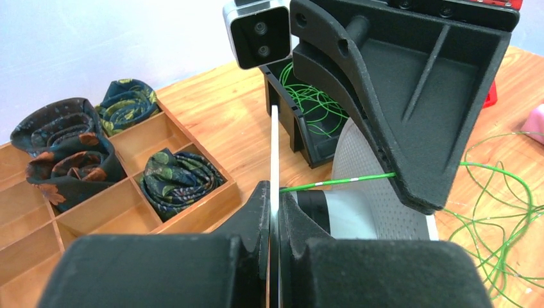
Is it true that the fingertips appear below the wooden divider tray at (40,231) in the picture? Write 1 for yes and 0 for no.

0.

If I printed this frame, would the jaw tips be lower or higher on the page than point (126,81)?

In the frame, the jaw tips appear lower than point (126,81).

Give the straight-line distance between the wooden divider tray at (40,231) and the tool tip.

The gap is 0.282 m.

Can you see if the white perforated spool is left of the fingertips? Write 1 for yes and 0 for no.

0

